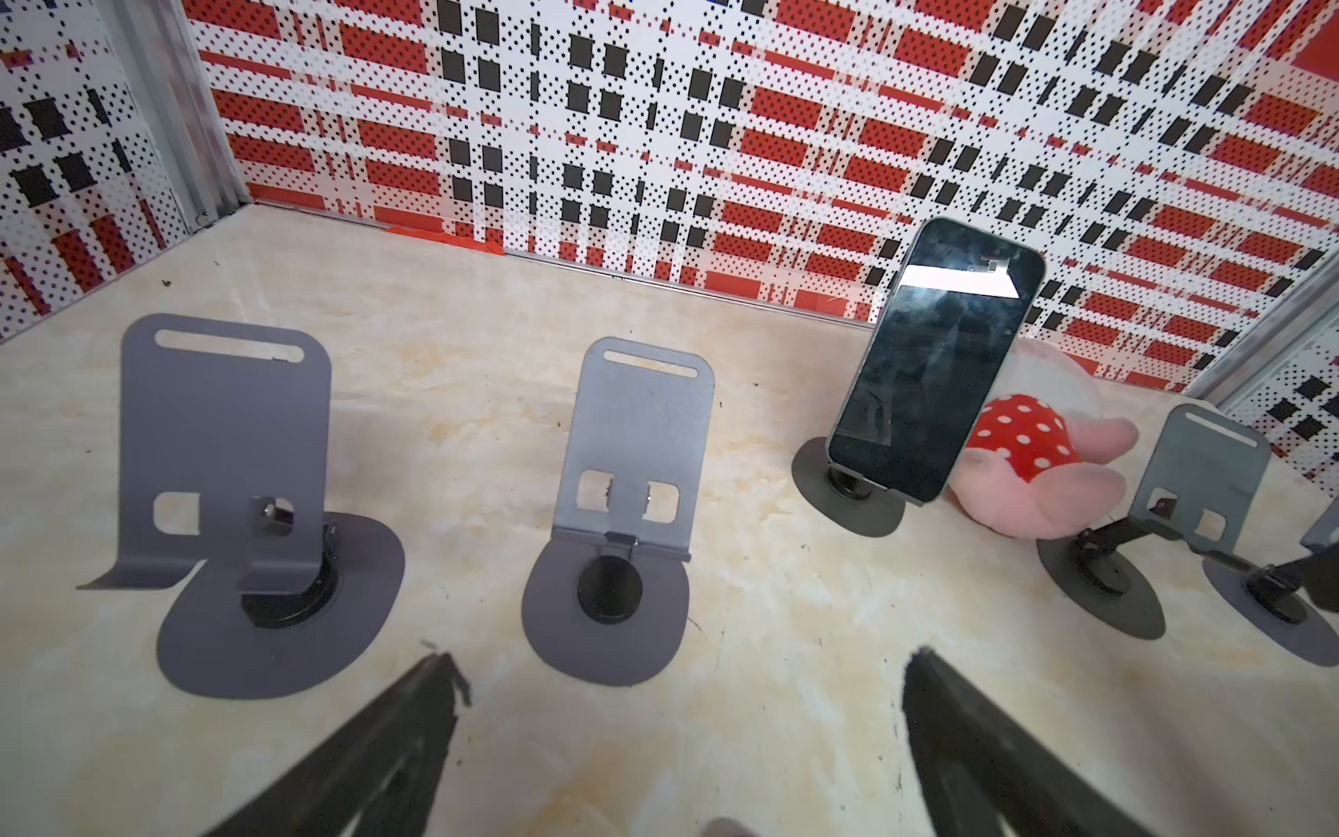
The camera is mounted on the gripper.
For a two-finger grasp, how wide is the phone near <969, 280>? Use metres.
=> About 0.070 m
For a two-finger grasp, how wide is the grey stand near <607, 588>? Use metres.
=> About 0.057 m
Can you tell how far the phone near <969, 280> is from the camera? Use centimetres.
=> About 26.6 cm
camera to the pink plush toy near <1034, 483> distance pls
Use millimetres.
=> About 307 mm
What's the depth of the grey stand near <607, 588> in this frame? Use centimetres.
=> About 24.2 cm
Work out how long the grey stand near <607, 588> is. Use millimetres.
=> About 145 mm
